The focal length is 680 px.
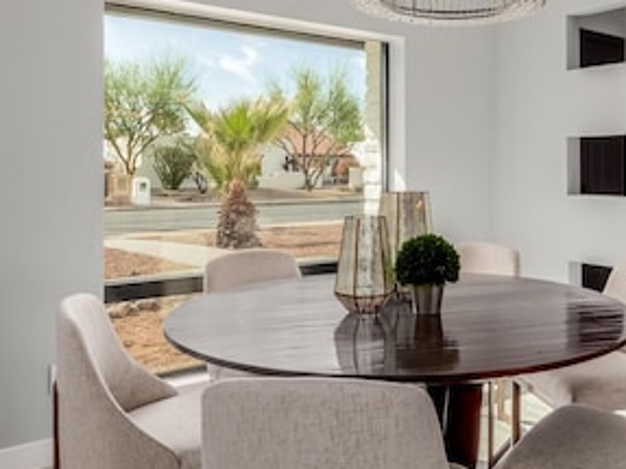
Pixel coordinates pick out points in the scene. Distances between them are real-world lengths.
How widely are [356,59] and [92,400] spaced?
9.19 feet

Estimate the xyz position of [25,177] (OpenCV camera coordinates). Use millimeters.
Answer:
(-1130, -244, 2977)

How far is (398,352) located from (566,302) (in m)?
0.80

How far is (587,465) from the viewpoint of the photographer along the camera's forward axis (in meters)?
1.61

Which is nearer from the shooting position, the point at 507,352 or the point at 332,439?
the point at 332,439

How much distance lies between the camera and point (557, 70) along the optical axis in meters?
3.83

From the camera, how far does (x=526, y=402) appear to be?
3.47 m

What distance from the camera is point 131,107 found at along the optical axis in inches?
135

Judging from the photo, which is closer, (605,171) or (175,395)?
(175,395)

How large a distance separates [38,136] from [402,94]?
1.97 meters

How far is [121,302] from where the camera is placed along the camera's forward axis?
137 inches

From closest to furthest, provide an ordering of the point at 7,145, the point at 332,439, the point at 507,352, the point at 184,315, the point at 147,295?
the point at 332,439, the point at 507,352, the point at 184,315, the point at 7,145, the point at 147,295

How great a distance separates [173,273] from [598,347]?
7.95 feet

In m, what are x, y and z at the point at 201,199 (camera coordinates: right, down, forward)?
(-0.55, -0.19, 3.64)

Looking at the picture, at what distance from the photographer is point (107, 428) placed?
177 cm

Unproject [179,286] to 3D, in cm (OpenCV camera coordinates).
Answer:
(-63, 25, 357)

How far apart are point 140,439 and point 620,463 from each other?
45.0 inches

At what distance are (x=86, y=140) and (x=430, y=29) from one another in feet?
6.81

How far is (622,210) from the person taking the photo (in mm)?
3470

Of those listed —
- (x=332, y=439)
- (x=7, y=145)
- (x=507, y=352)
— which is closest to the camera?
(x=332, y=439)

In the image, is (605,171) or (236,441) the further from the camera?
(605,171)

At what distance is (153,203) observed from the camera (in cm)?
352

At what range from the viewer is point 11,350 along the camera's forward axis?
3004 millimetres
